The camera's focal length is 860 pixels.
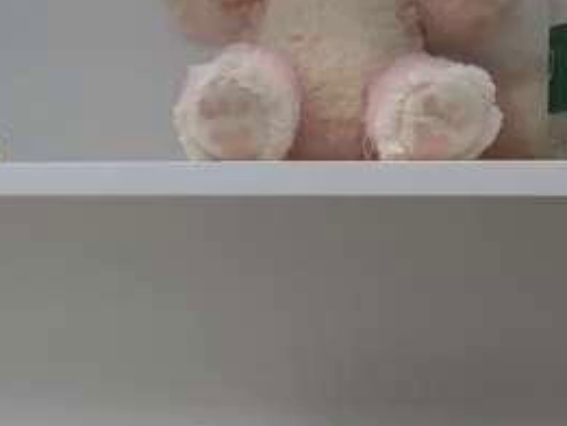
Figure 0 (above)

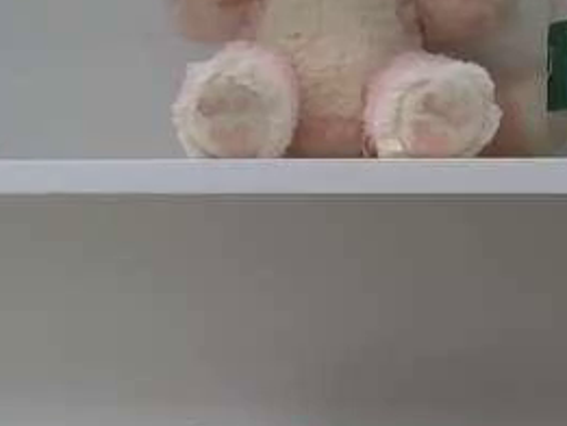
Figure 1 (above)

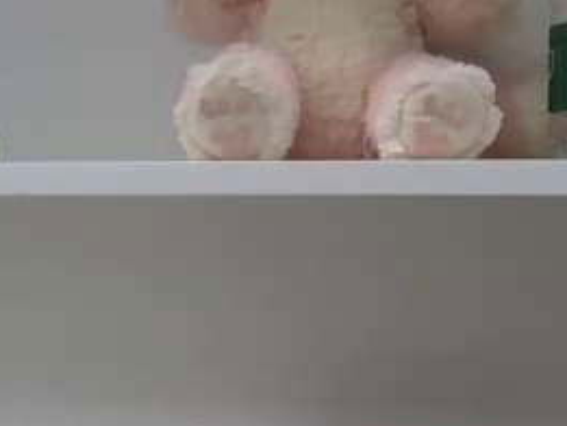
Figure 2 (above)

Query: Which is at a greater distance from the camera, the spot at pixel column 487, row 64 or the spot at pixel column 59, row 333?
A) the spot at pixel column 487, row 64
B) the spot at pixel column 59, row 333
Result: B
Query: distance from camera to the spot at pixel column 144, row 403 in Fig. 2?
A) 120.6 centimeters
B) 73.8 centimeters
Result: B
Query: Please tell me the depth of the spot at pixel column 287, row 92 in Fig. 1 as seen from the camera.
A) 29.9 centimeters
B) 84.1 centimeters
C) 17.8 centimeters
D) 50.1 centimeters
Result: D
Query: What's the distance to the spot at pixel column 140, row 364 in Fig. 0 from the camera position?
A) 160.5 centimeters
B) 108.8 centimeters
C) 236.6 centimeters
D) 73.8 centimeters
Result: D
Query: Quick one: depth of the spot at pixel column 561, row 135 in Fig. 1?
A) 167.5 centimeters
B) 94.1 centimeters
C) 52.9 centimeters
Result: C
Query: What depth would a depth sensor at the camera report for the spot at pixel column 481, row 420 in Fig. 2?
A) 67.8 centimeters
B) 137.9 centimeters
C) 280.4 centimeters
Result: A
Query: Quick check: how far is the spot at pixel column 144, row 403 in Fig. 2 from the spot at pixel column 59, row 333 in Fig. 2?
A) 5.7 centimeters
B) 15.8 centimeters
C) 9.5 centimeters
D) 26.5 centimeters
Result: C
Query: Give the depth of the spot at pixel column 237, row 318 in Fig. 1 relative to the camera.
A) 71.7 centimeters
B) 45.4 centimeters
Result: A
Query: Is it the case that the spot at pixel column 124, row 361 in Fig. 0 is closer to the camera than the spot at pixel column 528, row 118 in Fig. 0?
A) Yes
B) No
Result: B
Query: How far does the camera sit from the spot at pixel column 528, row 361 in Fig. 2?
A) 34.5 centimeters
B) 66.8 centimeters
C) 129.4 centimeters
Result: B
